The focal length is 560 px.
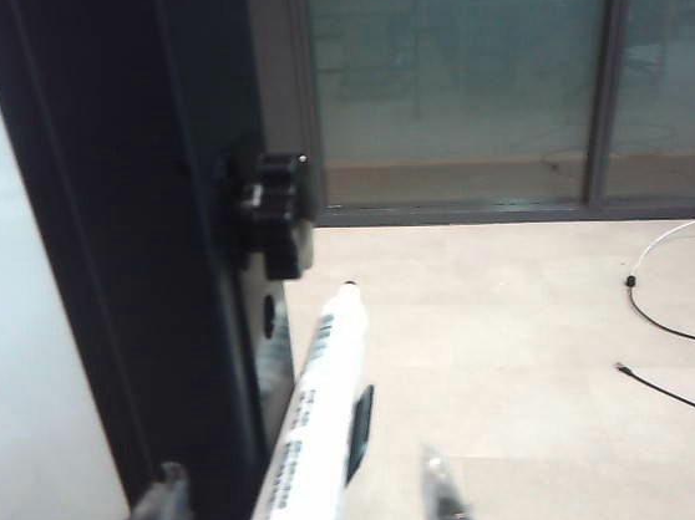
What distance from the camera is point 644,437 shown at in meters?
1.195

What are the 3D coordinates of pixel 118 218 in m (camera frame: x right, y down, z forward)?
(-0.034, -0.006, 0.084)

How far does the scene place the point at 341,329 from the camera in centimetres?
15.2

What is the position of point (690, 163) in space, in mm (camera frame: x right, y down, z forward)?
(1227, -345, 2016)

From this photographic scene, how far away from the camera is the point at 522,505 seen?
106.6 cm

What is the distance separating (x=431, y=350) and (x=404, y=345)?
76 mm

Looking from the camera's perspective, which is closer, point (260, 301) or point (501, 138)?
point (260, 301)

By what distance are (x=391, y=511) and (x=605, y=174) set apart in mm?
1499

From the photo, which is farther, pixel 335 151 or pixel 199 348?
pixel 335 151

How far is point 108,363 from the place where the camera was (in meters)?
0.102

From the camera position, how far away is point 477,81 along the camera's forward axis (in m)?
1.929

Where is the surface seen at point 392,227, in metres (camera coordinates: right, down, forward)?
(0.178, -0.129, 2.210)

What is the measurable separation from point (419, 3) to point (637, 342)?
122.1cm

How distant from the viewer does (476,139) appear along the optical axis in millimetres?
2023

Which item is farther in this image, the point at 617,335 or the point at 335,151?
the point at 335,151

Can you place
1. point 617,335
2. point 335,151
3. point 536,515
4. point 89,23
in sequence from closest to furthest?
point 89,23 → point 536,515 → point 617,335 → point 335,151

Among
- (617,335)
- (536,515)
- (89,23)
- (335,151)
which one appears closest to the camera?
(89,23)

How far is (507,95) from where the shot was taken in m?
1.943

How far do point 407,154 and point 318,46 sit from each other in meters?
0.485

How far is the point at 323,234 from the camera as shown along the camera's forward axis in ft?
7.232

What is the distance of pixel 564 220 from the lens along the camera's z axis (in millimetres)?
2156

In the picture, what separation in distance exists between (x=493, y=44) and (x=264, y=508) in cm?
198.8
